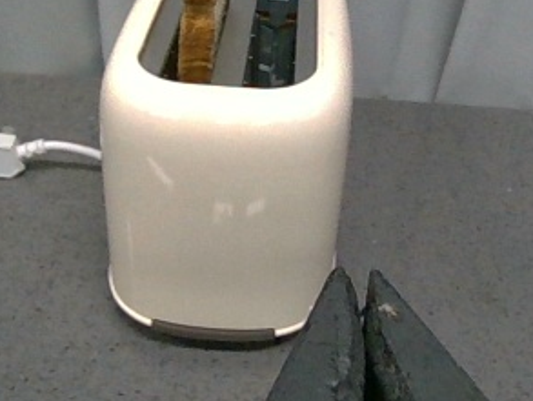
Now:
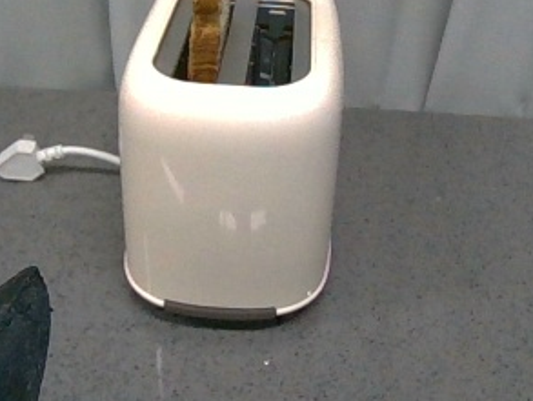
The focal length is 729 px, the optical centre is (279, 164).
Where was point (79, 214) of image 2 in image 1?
[61, 216]
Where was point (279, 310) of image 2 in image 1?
[278, 331]
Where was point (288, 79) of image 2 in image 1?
[291, 78]
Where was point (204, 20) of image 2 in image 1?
[196, 12]
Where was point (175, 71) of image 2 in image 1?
[163, 69]
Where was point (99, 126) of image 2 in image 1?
[86, 117]
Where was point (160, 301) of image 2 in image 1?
[147, 320]
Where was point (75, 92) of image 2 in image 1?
[61, 77]
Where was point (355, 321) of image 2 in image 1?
hidden
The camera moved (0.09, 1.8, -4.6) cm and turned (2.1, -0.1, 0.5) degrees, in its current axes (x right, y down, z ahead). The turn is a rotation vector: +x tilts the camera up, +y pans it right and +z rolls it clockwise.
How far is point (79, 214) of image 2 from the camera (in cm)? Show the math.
Same point in image 1: (61, 216)
Lens distortion: small
With the camera's turn undone = (61, 216) rotated by (-2.1, 0.1, -0.5) degrees = (62, 245)
Shift in y = 245 − 214 = 31 px
Pixels from centre = 245 − 164 = 81 px
Depth = (focal length × move down − pixels from centre × move ahead) / shift = (729 × 1.8 − 81 × (-4.6)) / 31 = (1312.2 − (-372.6)) / 31 = 1684.8 / 31 = 54.3 cm
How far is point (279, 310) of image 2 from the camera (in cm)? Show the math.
Same point in image 1: (278, 331)
Lens distortion: small
With the camera's turn undone = (278, 331) rotated by (-2.1, 0.1, -0.5) degrees = (281, 359)
Shift in y = 359 − 310 = 49 px
Pixels from centre = 359 − 164 = 195 px
Depth = (focal length × move down − pixels from centre × move ahead) / shift = (729 × 1.8 − 195 × (-4.6)) / 49 = (1312.2 − (-897)) / 49 = 2209.2 / 49 = 45.1 cm
